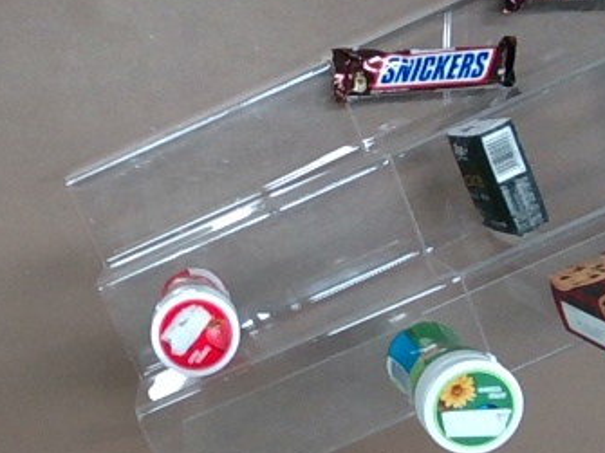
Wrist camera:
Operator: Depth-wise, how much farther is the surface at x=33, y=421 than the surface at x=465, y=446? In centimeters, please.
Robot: That's about 21.8 cm.
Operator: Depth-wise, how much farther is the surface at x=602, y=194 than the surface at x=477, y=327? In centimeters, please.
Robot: That's about 9.6 cm.
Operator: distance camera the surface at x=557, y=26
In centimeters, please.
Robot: 59.5 cm or so.
